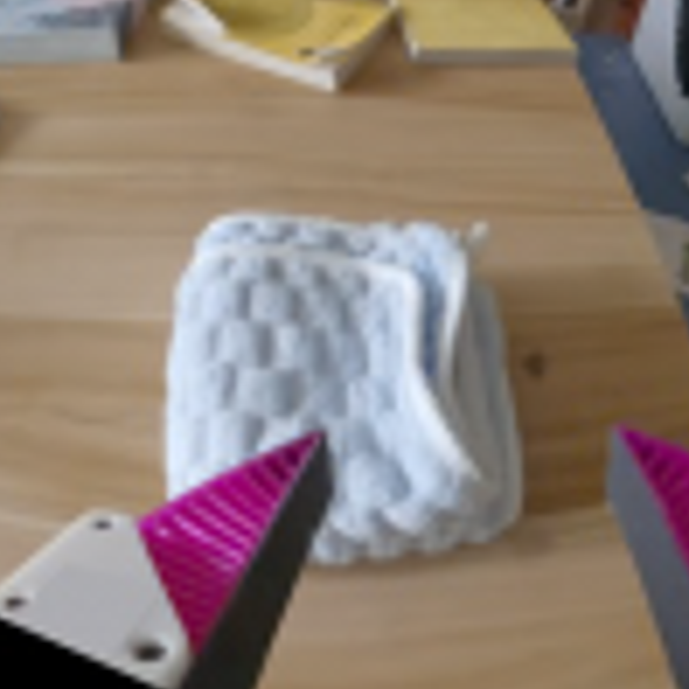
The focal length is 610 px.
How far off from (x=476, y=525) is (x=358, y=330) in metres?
0.119

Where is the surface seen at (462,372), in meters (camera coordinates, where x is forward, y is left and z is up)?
(0.327, -0.063, -0.016)

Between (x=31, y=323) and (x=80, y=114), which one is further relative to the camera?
(x=80, y=114)

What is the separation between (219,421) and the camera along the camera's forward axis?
0.291 m

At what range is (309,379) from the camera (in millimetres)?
302

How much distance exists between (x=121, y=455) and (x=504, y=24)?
545 mm

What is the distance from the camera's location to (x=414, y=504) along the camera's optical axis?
0.902ft

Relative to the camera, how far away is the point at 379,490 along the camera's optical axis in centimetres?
27.7

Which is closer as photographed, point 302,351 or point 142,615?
point 142,615

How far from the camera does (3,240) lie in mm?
418

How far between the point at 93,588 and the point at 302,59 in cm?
50.3

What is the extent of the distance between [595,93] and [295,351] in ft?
5.659

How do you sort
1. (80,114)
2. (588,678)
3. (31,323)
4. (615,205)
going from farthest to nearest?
(80,114) → (615,205) → (31,323) → (588,678)

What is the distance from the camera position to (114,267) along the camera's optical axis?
412 millimetres

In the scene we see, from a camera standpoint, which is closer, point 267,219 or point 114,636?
point 114,636

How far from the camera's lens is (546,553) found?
32.5 centimetres

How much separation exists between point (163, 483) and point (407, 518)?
0.150 metres

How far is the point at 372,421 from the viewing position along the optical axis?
293 mm

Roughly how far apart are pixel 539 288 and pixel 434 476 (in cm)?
19.6

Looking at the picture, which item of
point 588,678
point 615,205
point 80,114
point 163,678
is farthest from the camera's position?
point 80,114

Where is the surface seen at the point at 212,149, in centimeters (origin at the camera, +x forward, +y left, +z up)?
(47.1, 11.2, 15.2)

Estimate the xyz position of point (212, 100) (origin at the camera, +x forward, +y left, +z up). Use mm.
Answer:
(502, 124, 208)

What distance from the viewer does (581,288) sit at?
416 millimetres
